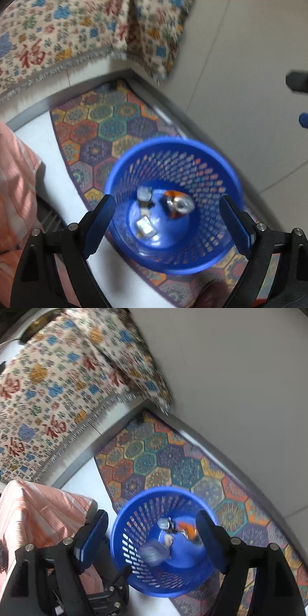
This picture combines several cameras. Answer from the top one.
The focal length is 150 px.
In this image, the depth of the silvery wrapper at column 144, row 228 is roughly 38.5 cm.
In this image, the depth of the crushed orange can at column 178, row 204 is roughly 39.1 cm.
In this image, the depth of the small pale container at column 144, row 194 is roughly 42.0 cm.
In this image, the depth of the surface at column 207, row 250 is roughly 23.3 cm.
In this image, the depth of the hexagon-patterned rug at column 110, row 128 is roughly 63.6 cm.
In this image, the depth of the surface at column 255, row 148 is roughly 36.8 cm.
